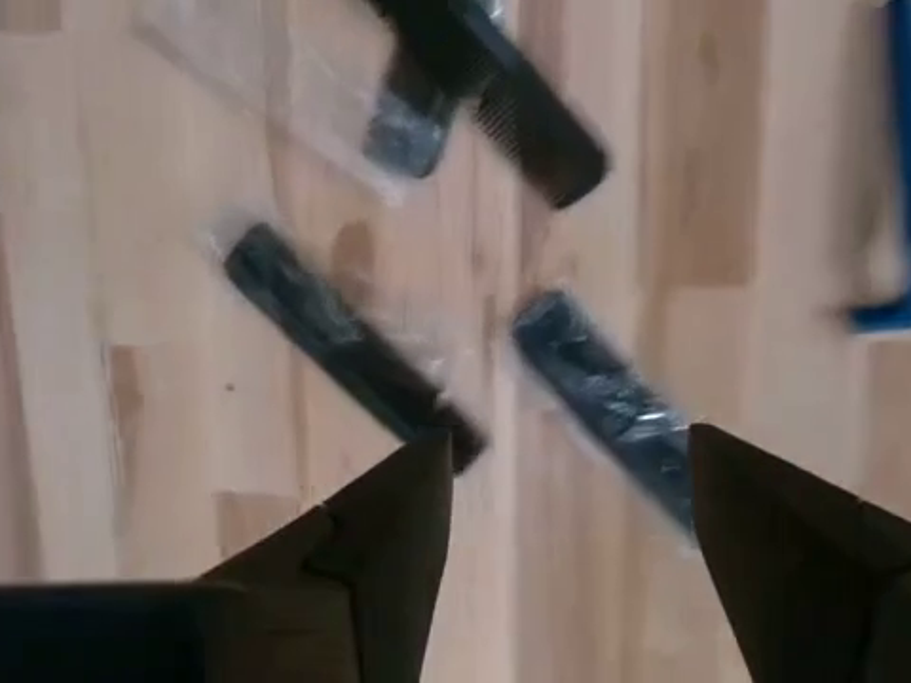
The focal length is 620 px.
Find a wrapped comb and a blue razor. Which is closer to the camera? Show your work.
Wrapped comb: at (613, 410), depth ≈ 23.7 cm
Blue razor: at (906, 171), depth ≈ 20.8 cm
Depths: 20.8 < 23.7
Answer: blue razor
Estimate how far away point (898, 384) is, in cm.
22.7
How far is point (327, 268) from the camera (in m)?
0.24
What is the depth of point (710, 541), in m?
0.10
